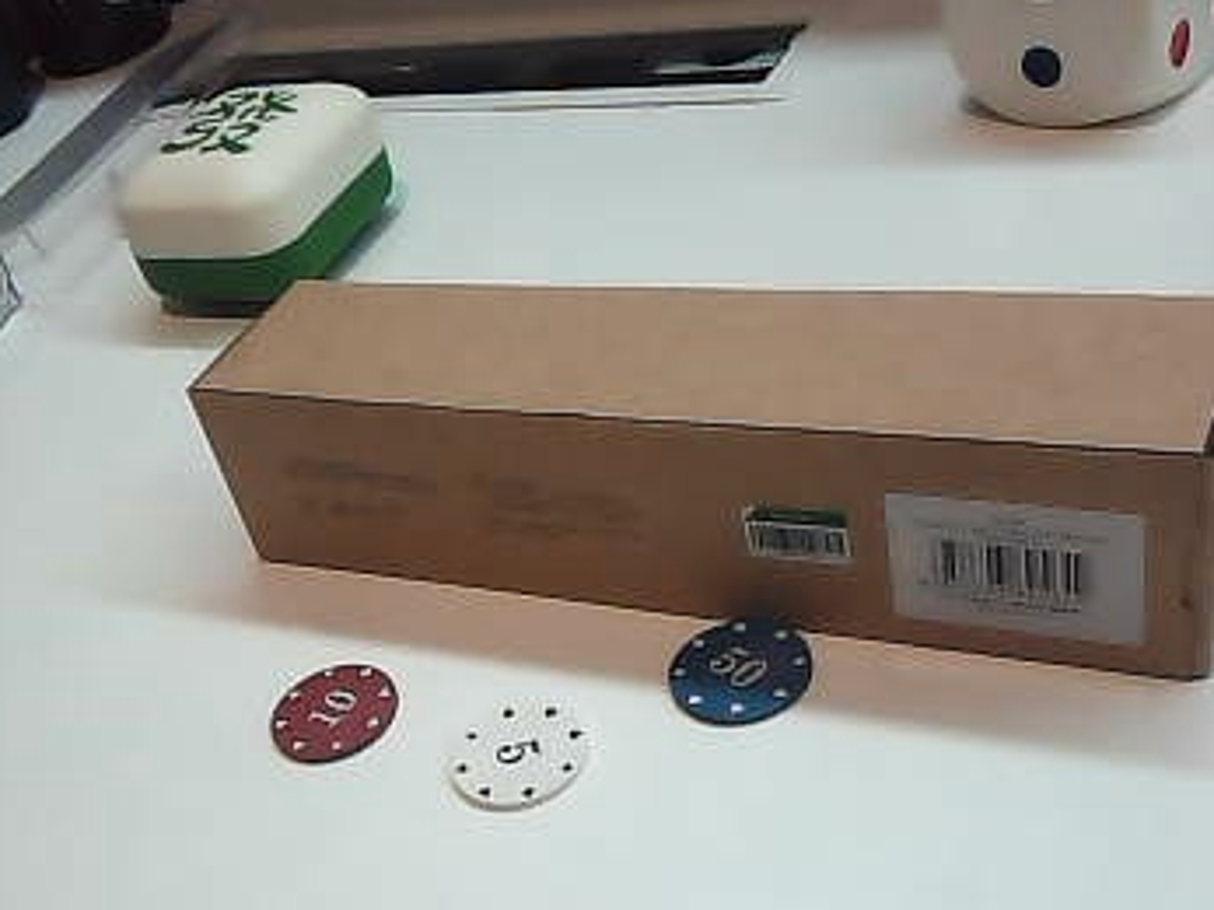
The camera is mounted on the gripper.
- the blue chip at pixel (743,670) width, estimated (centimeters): 3.7
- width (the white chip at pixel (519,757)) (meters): 0.037
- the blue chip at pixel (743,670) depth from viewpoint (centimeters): 42.9
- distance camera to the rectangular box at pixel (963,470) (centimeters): 37.6
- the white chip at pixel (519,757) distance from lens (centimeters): 42.8
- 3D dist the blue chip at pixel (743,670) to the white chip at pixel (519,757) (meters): 0.065
